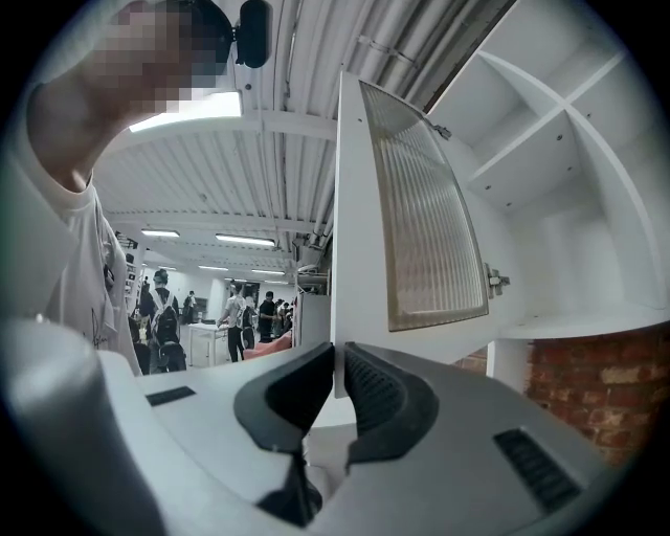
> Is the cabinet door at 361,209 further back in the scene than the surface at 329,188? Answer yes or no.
No.
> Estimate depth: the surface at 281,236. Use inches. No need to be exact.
131 inches.
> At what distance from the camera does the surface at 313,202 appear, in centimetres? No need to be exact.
246 centimetres.
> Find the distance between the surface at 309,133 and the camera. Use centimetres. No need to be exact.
115 centimetres.
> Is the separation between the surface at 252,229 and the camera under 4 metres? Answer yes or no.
Yes.
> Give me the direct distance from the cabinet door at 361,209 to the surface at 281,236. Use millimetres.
3482 millimetres.
